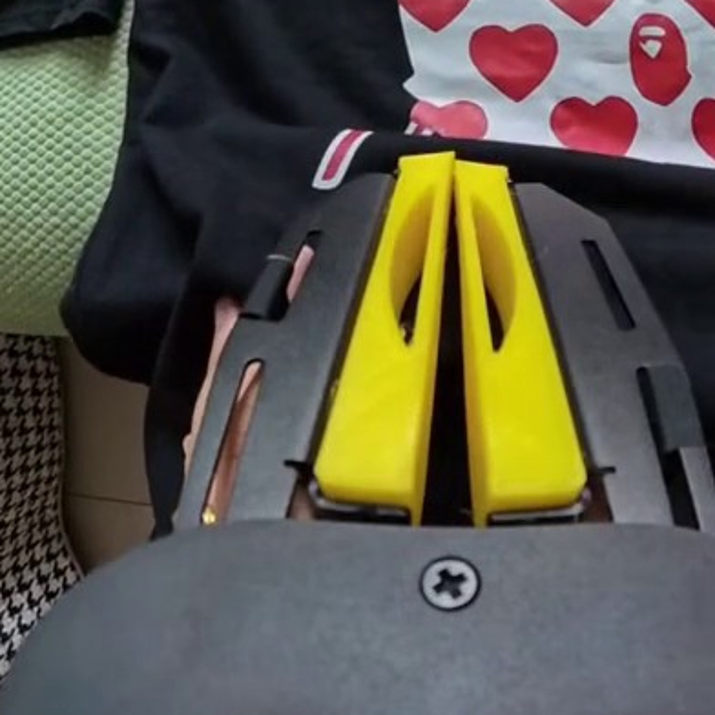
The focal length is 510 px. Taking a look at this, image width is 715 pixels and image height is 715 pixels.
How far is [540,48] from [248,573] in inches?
9.61

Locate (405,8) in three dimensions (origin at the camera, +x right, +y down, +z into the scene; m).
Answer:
(0.019, -0.172, 0.213)

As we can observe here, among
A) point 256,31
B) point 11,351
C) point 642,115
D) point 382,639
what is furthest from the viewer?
point 11,351

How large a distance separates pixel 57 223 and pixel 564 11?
311 millimetres

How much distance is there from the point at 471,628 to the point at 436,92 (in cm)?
22.7

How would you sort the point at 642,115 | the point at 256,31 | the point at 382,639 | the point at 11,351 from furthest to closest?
the point at 11,351, the point at 256,31, the point at 642,115, the point at 382,639

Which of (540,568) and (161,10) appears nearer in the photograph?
(540,568)

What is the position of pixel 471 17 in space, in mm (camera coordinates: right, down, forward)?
(52, -164, 207)

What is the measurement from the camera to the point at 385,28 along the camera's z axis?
217 mm

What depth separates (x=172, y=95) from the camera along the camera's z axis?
0.241 meters

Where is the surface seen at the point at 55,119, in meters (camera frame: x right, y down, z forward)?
(-0.190, -0.126, 0.263)

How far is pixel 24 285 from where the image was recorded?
0.998 feet

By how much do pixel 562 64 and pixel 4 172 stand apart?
13.17 inches

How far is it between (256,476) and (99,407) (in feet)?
2.828

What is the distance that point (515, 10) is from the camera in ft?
0.659

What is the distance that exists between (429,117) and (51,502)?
2.843ft

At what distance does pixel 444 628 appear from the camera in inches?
2.14

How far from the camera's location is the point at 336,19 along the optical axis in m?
0.222

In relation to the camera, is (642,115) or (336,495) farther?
(642,115)

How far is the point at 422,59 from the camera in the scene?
0.216 meters

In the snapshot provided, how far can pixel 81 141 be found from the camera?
10.37 inches

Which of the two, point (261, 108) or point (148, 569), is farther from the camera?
point (261, 108)

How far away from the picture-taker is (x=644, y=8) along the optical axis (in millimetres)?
185
